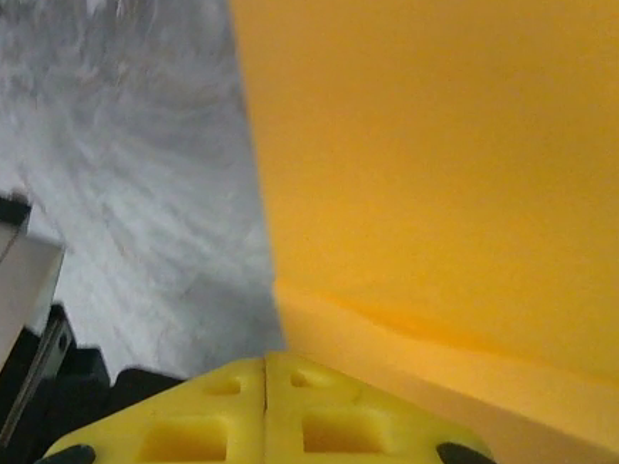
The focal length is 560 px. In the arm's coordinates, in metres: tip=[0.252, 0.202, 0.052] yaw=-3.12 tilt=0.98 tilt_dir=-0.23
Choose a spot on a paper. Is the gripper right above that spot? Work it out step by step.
Paper: at (473, 87)
Where the gripper would land: (414, 318)
Error right in the picture ~ 0.010 m
Error up in the picture ~ 0.048 m
Picture right, in the arm's axes = (cos(yaw), sin(yaw)) = (cos(-3.12), sin(-3.12)) = (-1.000, -0.022)
Picture up, in the arm's axes = (-sin(yaw), cos(yaw)) = (0.022, -1.000)
Move = error right * picture right + error up * picture up = 0.010 * (-1.000, -0.022) + 0.048 * (0.022, -1.000) = (-0.009, -0.048) m
New position = tip + move = (0.252, 0.202) + (-0.009, -0.048) = (0.243, 0.154) m
Length of the move = sqrt((-0.009)**2 + (-0.048)**2) = 0.049 m
Lined up (within 0.02 m)? 0.049 >= 0.02, so no
